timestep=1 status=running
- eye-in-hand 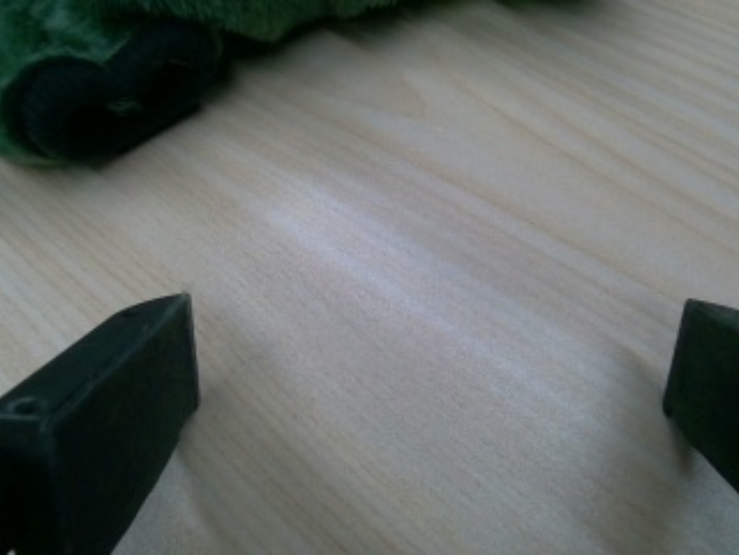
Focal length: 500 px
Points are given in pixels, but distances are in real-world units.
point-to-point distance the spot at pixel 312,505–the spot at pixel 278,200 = 6.8 centimeters
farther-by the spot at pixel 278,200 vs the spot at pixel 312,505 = 3.1 centimeters
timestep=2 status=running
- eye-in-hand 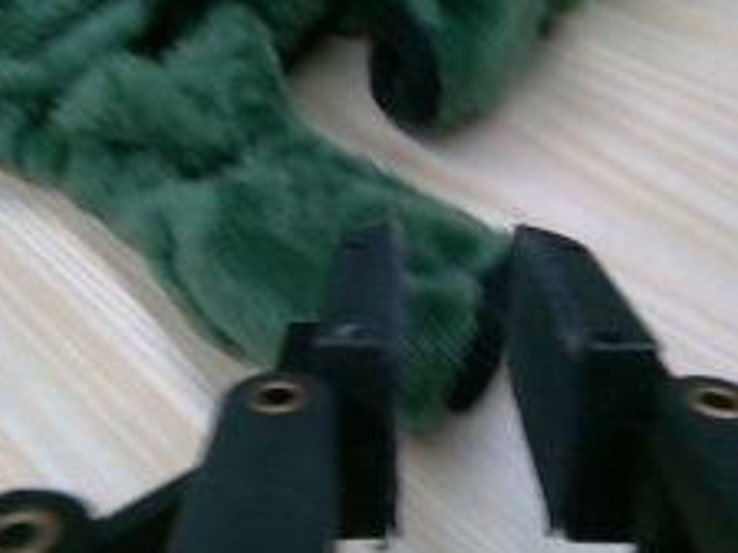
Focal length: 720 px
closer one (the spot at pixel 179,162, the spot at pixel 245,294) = the spot at pixel 245,294
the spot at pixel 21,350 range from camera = 17.0 centimeters
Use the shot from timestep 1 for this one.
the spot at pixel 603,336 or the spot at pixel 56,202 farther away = the spot at pixel 56,202
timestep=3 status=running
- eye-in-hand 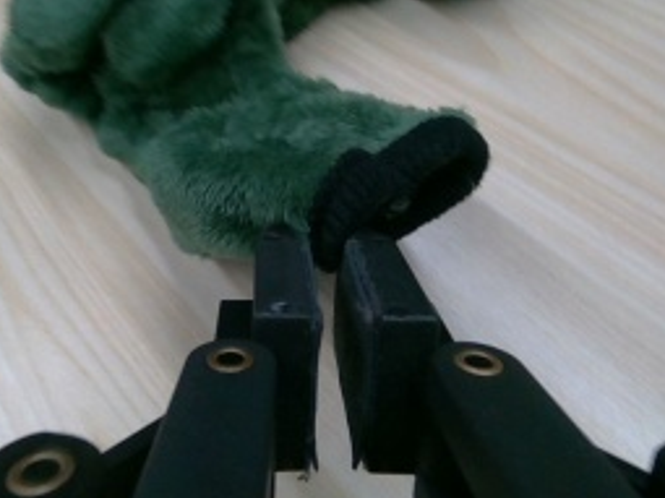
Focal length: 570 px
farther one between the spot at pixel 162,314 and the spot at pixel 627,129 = the spot at pixel 627,129
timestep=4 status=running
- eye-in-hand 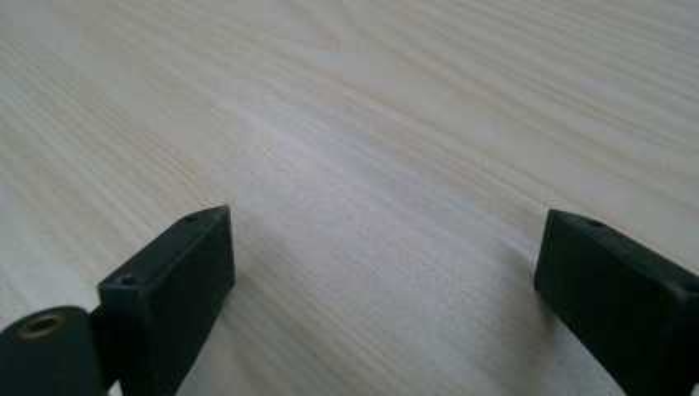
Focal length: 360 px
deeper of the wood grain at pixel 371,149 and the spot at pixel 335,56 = the spot at pixel 335,56
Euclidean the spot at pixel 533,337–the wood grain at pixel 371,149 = 7.3 centimeters
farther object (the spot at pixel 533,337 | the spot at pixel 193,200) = the spot at pixel 193,200
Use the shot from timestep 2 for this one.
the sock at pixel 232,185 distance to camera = 15.5 centimeters
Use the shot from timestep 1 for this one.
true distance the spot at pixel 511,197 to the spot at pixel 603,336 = 3.9 centimeters
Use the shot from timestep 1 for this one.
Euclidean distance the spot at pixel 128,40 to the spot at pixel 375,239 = 7.6 centimeters
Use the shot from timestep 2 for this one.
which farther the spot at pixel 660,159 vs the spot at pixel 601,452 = the spot at pixel 660,159
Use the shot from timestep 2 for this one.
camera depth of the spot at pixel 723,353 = 16.1 centimeters
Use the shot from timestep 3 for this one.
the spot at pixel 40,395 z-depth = 14.6 centimeters
